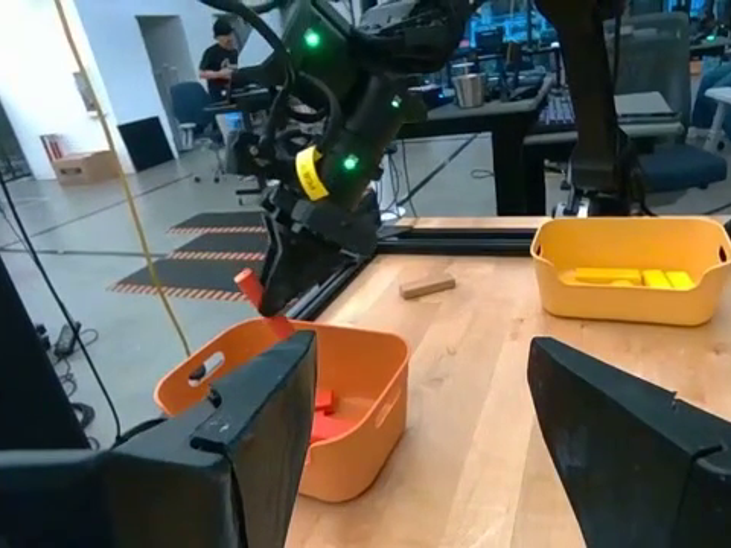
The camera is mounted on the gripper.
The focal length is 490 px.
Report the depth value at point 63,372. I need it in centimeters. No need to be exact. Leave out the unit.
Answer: 238
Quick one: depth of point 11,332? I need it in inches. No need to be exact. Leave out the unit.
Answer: 55
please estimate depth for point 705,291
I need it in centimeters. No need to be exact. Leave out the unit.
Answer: 49
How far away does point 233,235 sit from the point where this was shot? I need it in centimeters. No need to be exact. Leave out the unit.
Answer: 384
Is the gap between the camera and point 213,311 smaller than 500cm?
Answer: yep
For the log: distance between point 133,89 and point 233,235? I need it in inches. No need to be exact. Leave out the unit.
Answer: 123
